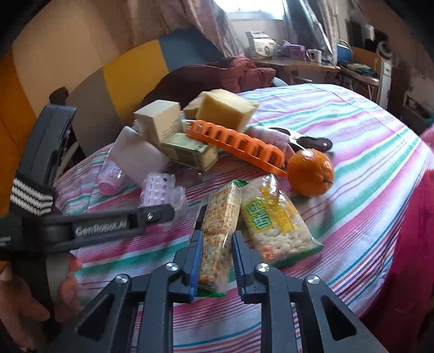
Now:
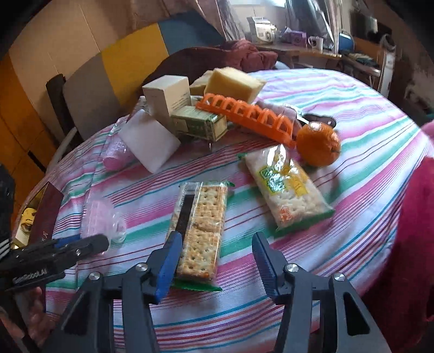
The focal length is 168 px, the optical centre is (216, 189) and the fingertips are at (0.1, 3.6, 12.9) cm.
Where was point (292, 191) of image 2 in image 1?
[278, 227]
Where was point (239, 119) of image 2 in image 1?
[228, 148]
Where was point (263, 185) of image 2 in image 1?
[249, 221]
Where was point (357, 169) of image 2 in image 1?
[352, 195]
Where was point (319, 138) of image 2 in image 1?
[310, 169]
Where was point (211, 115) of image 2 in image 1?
[200, 144]
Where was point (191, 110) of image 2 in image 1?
[181, 138]
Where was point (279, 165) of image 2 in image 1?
[267, 198]
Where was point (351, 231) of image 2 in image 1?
[341, 265]
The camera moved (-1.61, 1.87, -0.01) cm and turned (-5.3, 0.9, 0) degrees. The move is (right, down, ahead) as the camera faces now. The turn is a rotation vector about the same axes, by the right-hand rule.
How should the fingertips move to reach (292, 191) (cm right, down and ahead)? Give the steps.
In image 1: (278, 227)
Lens distortion: too large to triangulate
Depth by eye ≈ 13.6 cm
Right of the camera ≈ 6.7 cm
Down from the camera ≈ 0.1 cm
From the fingertips = (right, down, depth) - fingertips = (6.7, 0.1, 13.6) - (0.1, 3.6, 12.9) = (6.6, -3.5, 0.7) cm
Between the fingers? no
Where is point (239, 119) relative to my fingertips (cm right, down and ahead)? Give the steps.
In image 1: (228, 148)
Lens distortion: too large to triangulate
Depth by eye ≈ 17.2 cm
Right of the camera ≈ 2.6 cm
Down from the camera ≈ -7.8 cm
From the fingertips = (right, down, depth) - fingertips = (2.6, -7.8, 17.2) - (0.1, 3.6, 12.9) = (2.5, -11.4, 4.3) cm
Between the fingers? no
